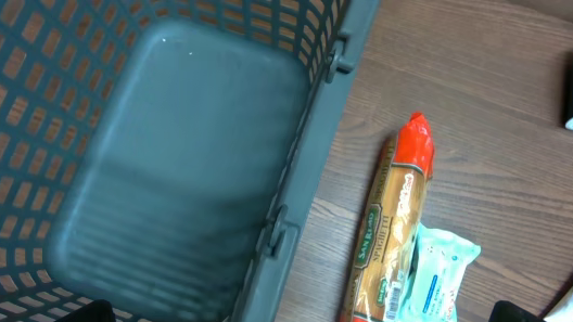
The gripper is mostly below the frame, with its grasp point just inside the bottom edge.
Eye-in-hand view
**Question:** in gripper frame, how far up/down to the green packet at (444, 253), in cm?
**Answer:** down 17.6 cm

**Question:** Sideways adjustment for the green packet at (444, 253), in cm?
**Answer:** right 17.9 cm

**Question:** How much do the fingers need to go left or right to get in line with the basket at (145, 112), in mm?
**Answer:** left 189 mm

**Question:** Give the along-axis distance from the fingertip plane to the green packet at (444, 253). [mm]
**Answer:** roughly 280 mm

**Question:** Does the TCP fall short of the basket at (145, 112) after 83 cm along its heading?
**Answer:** nope

